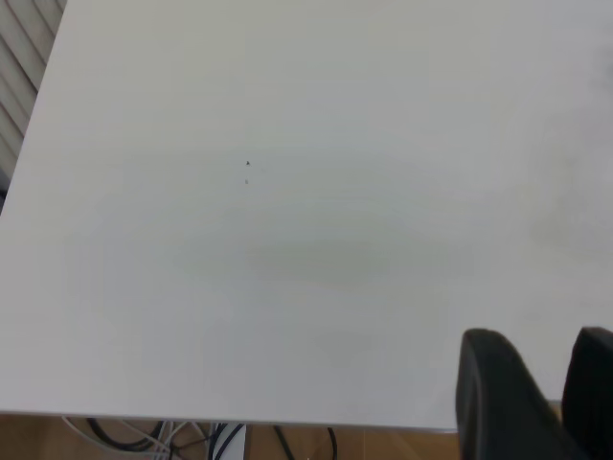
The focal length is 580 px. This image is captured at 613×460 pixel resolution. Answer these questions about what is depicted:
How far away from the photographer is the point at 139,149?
55.7cm

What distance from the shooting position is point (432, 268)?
49.9 cm

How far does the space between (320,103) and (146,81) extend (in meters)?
0.18

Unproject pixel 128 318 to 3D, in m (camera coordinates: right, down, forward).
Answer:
(-0.151, 0.067, 0.484)

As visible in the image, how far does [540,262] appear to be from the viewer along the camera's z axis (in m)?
0.50

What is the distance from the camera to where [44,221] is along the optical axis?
1.719 feet

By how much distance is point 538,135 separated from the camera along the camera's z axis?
1.831ft

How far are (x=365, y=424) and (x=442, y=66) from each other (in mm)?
361

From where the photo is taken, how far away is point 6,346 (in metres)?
0.47

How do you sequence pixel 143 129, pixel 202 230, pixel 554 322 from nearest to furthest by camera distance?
pixel 554 322 → pixel 202 230 → pixel 143 129

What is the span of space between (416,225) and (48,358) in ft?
1.06

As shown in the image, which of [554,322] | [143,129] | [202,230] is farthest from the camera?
[143,129]

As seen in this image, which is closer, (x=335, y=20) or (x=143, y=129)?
(x=143, y=129)

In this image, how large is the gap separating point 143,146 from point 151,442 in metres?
0.91

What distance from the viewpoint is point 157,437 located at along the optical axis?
1264mm

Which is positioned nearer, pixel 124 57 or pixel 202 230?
pixel 202 230

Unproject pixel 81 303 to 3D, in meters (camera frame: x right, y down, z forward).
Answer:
(-0.192, 0.055, 0.490)

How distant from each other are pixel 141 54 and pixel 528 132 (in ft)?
1.29

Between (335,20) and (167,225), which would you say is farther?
(335,20)

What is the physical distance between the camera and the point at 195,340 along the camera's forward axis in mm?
475

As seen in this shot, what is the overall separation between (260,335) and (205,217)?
12.2 cm

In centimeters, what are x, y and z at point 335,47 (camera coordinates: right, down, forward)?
(2.3, -19.7, 61.0)

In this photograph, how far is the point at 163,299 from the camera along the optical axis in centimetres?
49.1
